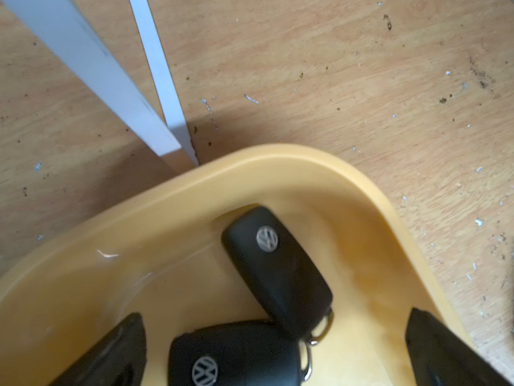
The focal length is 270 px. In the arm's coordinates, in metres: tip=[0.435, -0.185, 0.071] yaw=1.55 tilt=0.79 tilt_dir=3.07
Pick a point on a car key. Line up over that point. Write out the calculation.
Car key: pixel (232, 366)
Going straight down, the gripper lands at: (269, 310)
Error right in the picture ≈ -0.017 m
Error up in the picture ≈ -0.023 m
Picture right, in the arm's axes = (cos(yaw), sin(yaw)) = (cos(1.55), sin(1.55)) = (0.021, 1.000)
Picture up, in the arm's axes = (-sin(yaw), cos(yaw)) = (-1.000, 0.021)
Move = error right × picture right + error up × picture up = -0.017 × (0.021, 1.000) + (-0.023) × (-1.000, 0.021) = (0.023, -0.017) m
Goal = tip + move = (0.435, -0.185) + (0.023, -0.017) = (0.458, -0.202) m
Length of the move = √(0.023² + (-0.017)²) = 0.029 m
Lined up to begin with (within 0.02 m)? 0.029 ≥ 0.02, so no
